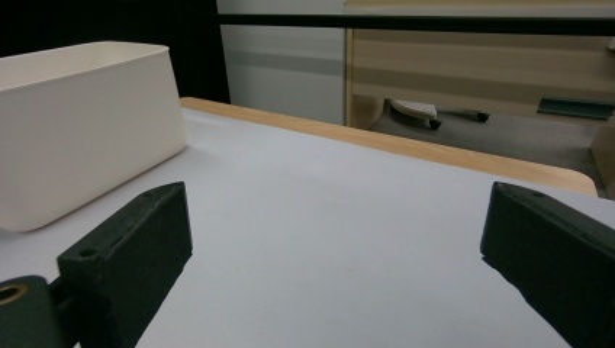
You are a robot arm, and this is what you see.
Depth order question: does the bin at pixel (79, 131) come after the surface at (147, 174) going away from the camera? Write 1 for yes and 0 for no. 0
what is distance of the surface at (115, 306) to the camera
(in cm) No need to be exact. roughly 6 centimeters
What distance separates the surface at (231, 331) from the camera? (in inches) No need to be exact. roughly 9 inches
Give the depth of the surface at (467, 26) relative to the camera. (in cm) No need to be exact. roughly 92 centimeters
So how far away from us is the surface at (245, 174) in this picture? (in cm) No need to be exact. roughly 42 centimeters
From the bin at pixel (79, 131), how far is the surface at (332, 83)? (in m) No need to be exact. roughly 1.33 meters
